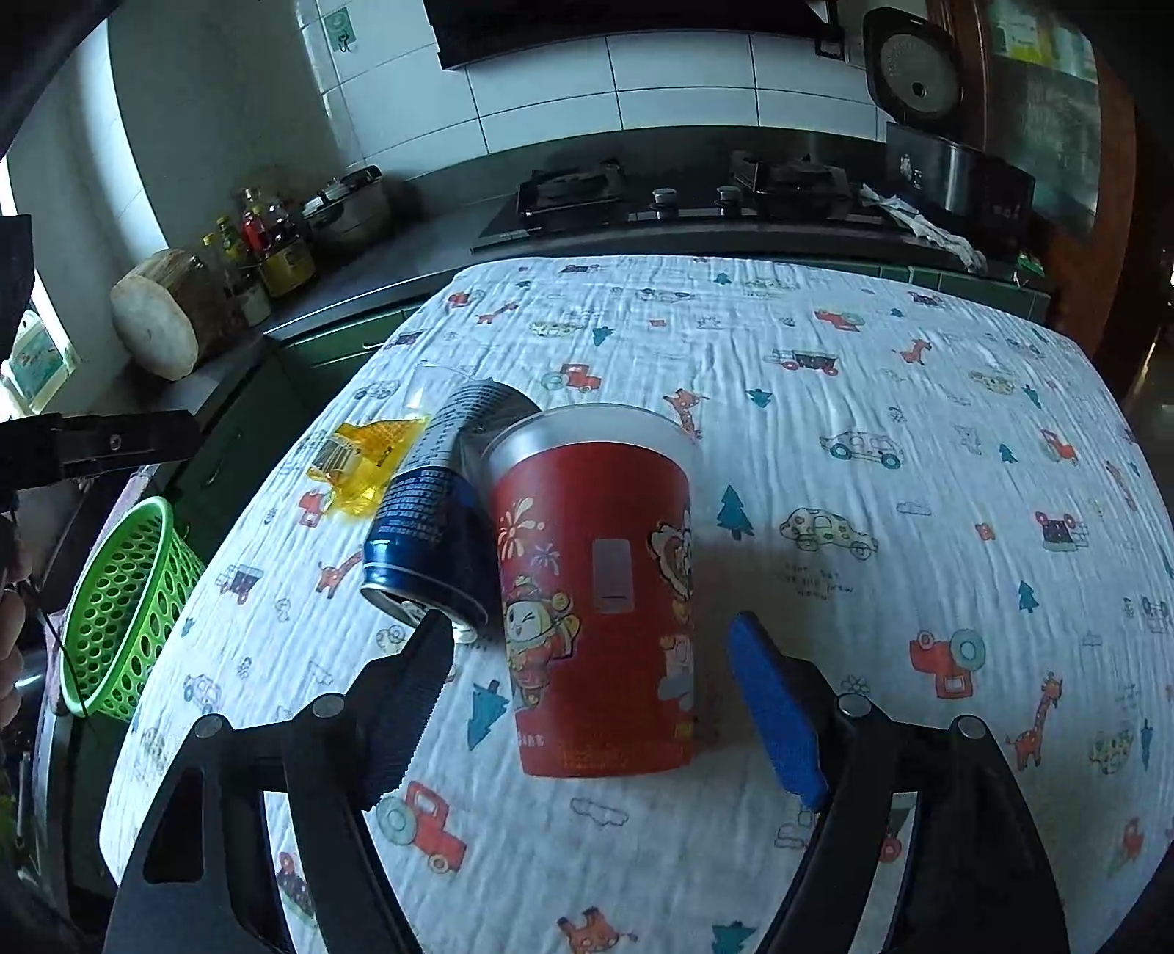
To grasp the red paper cup, the gripper must open about 0.061 meters.
Checking the red paper cup against the gas stove, the one with less depth is the red paper cup.
